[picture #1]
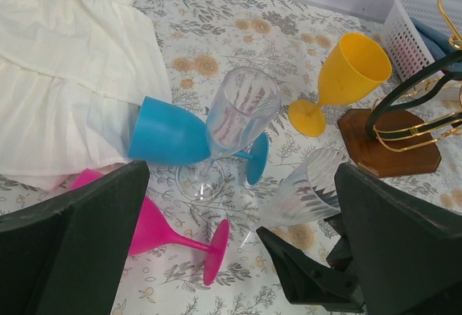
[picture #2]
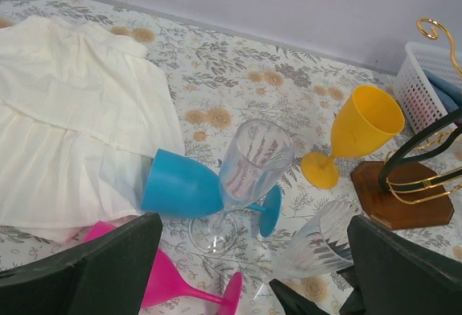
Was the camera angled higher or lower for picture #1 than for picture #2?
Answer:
lower
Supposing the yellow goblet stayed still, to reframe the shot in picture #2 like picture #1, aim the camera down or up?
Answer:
down
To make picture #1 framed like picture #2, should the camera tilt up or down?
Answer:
up
